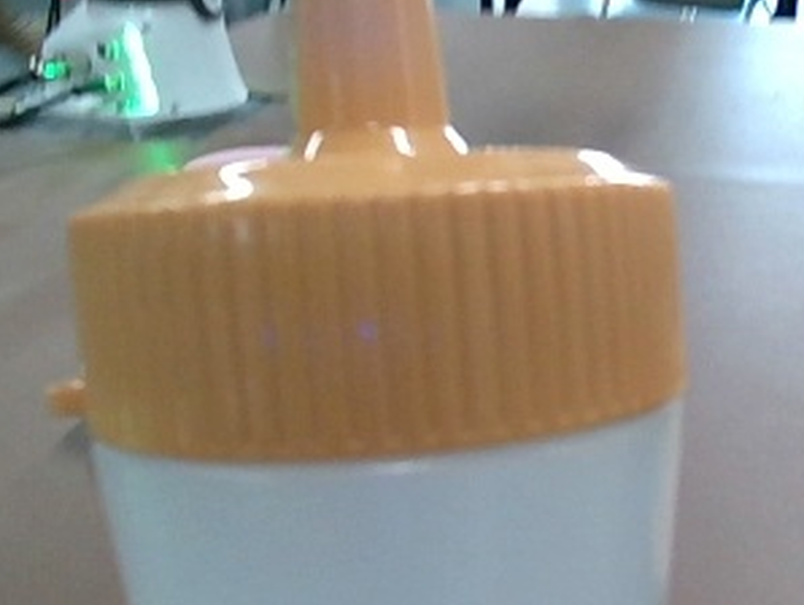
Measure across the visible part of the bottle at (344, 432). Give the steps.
Real span ≈ 4.5 cm
Edge pixels: (93, 432), (675, 432)
Apparent span = 675 - 93 = 582 px
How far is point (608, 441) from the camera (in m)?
0.077
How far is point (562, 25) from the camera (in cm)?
153.6
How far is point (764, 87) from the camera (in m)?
1.203
